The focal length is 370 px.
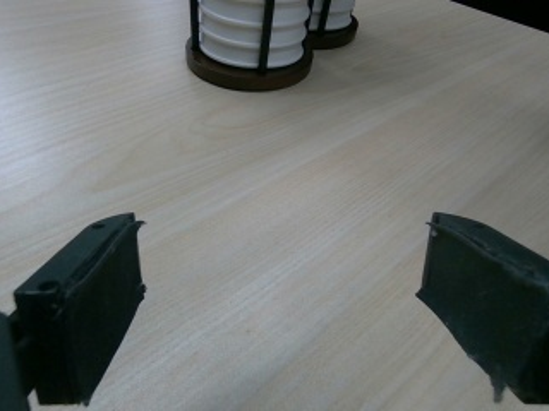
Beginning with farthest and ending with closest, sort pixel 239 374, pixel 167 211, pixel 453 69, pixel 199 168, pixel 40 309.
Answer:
pixel 453 69 > pixel 199 168 > pixel 167 211 > pixel 239 374 > pixel 40 309

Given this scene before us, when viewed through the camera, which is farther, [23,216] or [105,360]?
[23,216]

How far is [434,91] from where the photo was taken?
0.320m

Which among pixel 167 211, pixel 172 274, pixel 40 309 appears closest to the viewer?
pixel 40 309

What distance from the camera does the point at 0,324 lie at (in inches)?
2.31

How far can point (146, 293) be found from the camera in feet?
0.517

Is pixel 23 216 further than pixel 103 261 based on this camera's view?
Yes

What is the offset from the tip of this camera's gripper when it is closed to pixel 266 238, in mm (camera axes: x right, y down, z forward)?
(-7, 9, 73)

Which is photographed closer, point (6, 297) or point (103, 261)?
point (103, 261)

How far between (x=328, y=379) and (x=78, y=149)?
186mm

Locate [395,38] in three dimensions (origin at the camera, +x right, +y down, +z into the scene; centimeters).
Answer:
(12.5, -17.4, 39.3)

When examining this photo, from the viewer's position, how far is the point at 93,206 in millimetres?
187

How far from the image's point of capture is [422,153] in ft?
0.837

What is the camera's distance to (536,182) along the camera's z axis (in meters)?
0.248

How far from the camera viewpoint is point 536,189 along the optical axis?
242 mm

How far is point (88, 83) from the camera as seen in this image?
269 millimetres

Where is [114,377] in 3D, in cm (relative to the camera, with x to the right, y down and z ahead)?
(-5.9, 6.3, 13.3)

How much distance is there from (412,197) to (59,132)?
8.66 inches

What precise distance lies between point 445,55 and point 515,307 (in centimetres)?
36.7

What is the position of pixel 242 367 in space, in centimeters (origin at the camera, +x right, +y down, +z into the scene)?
(-1.2, 6.2, 14.2)

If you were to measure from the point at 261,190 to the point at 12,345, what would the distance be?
0.163 meters

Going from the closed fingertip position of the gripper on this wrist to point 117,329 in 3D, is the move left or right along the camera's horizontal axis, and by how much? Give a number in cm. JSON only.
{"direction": "left", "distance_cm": 3.8}

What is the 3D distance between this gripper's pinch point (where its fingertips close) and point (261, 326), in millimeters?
60

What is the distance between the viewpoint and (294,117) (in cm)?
26.7

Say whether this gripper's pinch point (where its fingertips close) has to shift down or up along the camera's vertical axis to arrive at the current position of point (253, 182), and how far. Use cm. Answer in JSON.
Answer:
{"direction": "up", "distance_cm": 2.1}

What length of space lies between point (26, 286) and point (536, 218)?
25.3 centimetres
